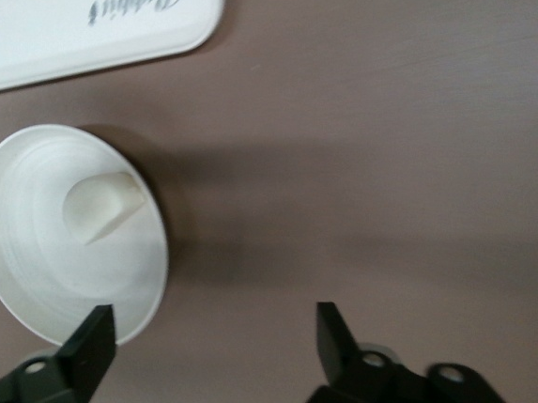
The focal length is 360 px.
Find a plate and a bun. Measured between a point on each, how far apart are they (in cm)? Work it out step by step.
Plate: at (30, 253), depth ≈ 33.6 cm
Bun: at (101, 204), depth ≈ 30.1 cm
Gap across the image ≈ 9.4 cm
Depth gap = 33.6 - 30.1 = 3.5 cm
Distance = √(gap across the image² + depth gap²) = √(9.4² + 3.5²) = 10.0 cm
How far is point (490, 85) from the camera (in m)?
0.224
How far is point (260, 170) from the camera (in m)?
0.275
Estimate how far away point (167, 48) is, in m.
0.274
